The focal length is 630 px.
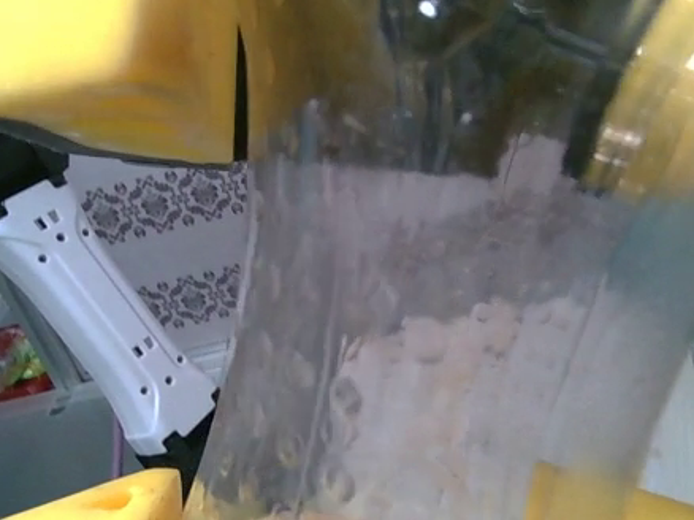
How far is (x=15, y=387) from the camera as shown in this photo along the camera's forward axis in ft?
2.671

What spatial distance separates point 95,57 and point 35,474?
73.9 centimetres

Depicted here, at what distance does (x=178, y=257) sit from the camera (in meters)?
0.739

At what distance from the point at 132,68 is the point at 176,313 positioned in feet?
2.526

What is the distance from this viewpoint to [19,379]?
2.710ft

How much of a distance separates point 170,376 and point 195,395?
0.023 m

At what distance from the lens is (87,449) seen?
2.218ft

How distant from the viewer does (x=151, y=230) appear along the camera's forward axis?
717mm

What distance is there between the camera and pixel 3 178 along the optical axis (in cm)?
39.6

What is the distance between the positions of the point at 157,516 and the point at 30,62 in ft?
0.193

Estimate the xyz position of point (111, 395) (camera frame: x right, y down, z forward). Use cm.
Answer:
(-16.3, 9.4, 42.9)

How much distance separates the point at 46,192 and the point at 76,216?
0.024 m

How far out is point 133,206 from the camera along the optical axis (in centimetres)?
69.7

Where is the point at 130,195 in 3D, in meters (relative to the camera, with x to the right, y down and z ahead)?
(-0.240, -0.071, 0.689)

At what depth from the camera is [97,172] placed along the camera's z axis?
676 mm

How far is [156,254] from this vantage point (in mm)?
734

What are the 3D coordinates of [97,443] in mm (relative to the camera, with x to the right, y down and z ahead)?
(-276, 203, 683)
